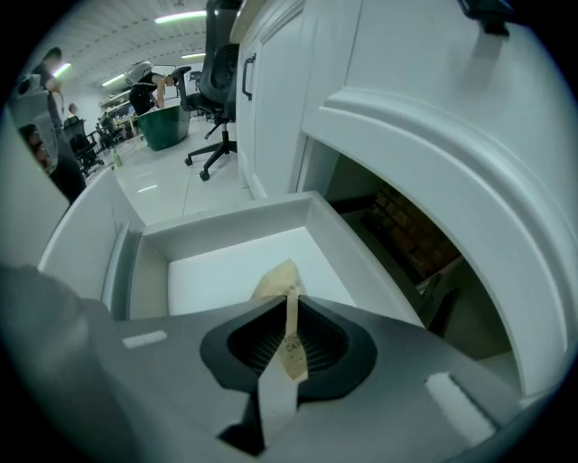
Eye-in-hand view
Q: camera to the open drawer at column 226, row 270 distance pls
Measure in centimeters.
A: Roughly 15.2 cm from the viewpoint.
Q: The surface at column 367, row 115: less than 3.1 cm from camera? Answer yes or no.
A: No
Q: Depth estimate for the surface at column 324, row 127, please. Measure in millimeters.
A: That's 100 mm.
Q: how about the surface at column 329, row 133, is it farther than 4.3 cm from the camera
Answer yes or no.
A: Yes
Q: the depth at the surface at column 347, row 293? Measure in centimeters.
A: That's 15.4 cm.
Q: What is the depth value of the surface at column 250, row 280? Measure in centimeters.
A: Looks like 15.0 cm.
